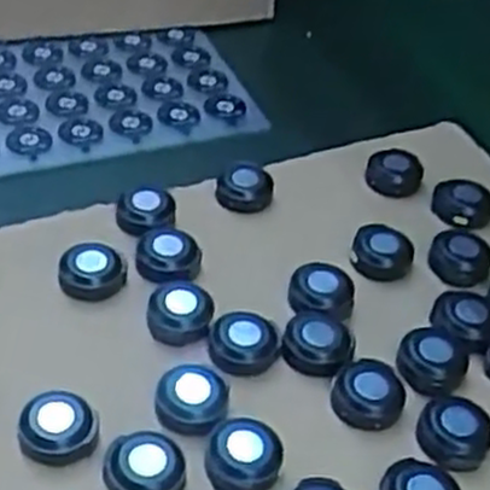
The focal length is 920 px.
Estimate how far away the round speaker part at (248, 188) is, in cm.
48.0
